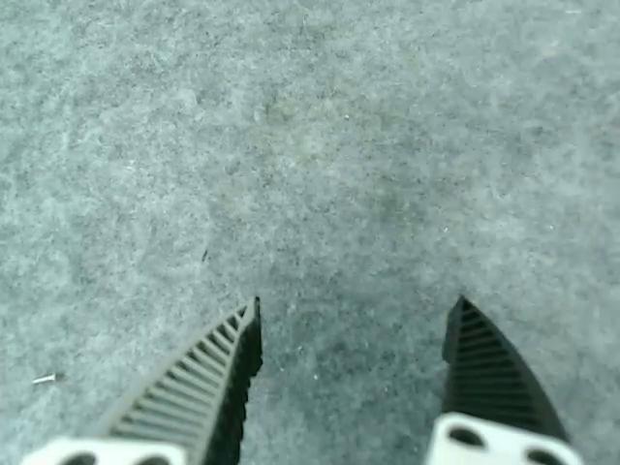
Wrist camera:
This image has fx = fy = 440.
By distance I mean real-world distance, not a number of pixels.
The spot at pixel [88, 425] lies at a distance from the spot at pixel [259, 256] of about 8.0 cm.
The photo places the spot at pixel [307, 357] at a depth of 14.9 cm.
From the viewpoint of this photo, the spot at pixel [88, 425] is 14.6 cm away.
